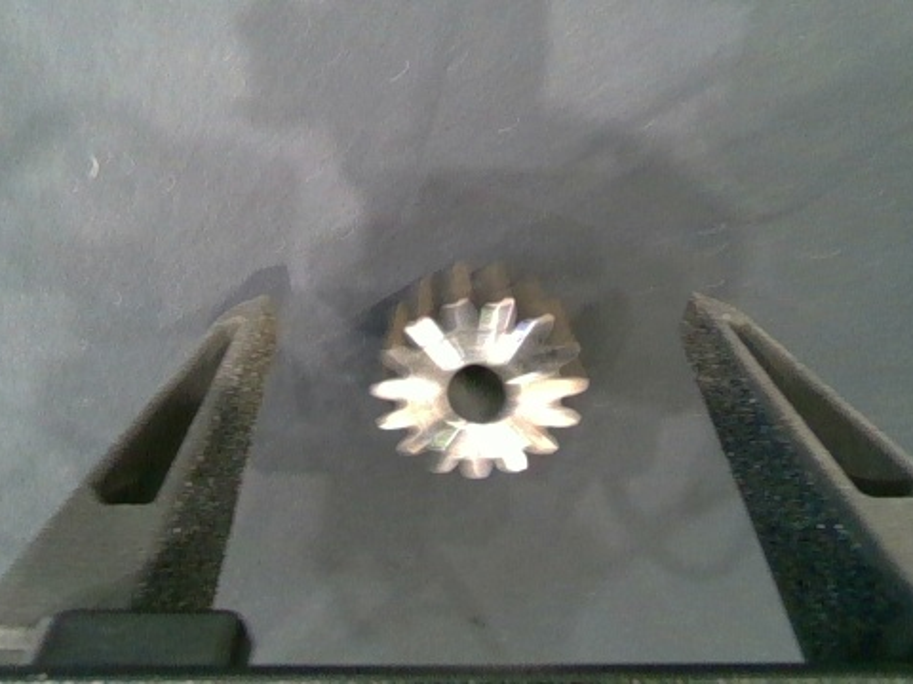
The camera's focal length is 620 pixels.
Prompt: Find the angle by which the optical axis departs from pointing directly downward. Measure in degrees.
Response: 25°

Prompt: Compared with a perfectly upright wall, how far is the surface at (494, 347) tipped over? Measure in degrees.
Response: 84°

